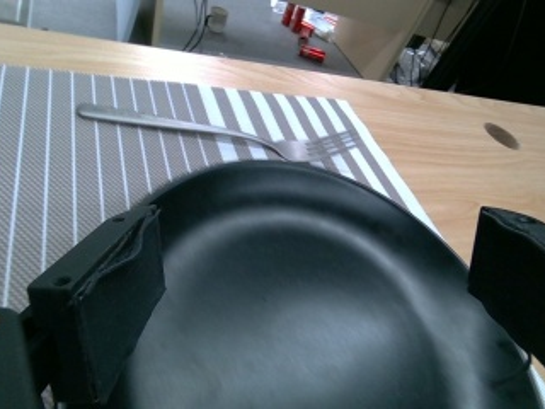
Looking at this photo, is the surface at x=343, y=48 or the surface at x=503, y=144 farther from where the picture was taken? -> The surface at x=343, y=48
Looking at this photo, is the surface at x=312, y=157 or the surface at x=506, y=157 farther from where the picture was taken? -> The surface at x=506, y=157
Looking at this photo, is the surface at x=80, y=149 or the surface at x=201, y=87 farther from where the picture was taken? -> The surface at x=201, y=87
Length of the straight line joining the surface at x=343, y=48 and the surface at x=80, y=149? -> 2257 millimeters
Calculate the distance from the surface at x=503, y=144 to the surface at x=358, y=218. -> 308 millimeters
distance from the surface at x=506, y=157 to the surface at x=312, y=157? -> 262 millimeters
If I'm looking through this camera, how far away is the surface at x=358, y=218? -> 229 millimeters
